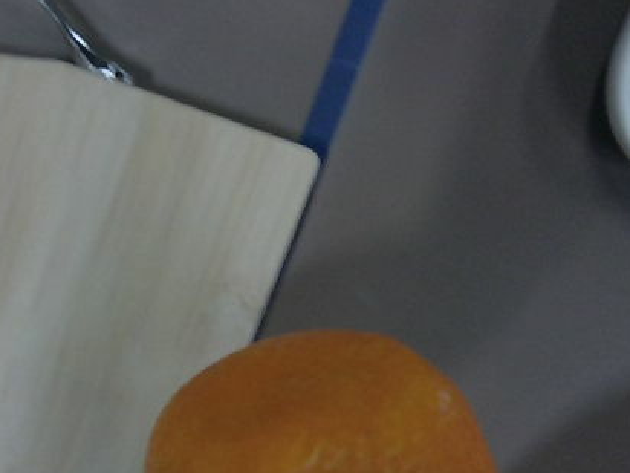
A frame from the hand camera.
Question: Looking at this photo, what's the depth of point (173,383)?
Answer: 212 mm.

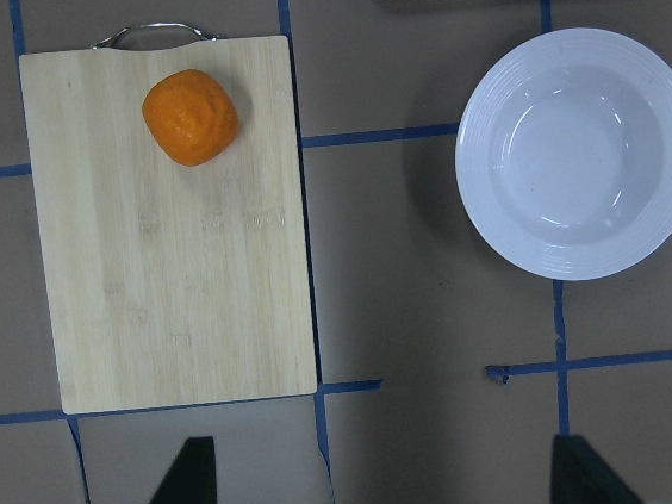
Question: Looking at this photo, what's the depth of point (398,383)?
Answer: 540 mm.

